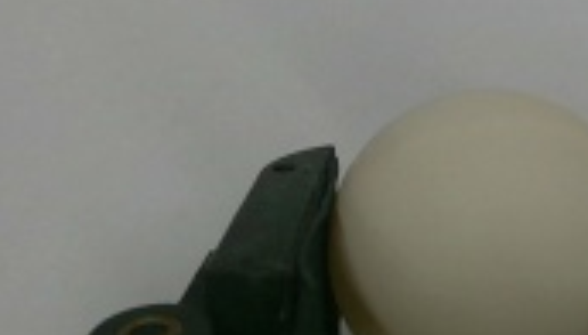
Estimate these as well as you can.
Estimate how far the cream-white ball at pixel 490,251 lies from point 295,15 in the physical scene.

approximately 8.4 cm

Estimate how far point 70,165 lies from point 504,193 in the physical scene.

approximately 8.3 cm

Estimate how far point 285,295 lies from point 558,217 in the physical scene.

approximately 2.8 cm

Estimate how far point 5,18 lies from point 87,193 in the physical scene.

approximately 4.0 cm

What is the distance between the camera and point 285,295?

approximately 7.2 cm

